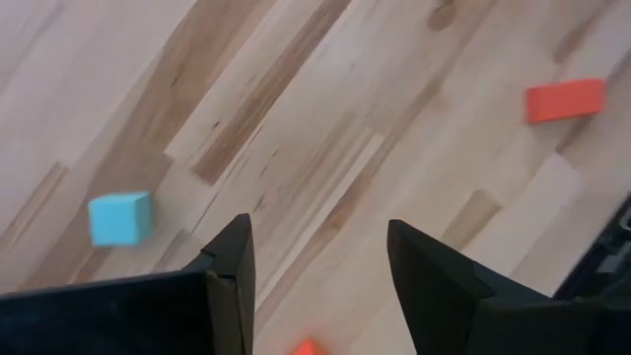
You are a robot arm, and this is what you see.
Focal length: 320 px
### How long does the loose red-orange bar at (565, 101) measure from end to end? (Unit: meters) No need to be exact. Digits only.
0.06

### I'd like to know the width of the loose red-orange bar at (565, 101). (Unit: meters) No need to be exact. Digits only.
0.03

### Guess how far the loose red-orange bar at (565, 101) is from the lens. (Unit: meters) No need to be exact. Digits only.
0.26

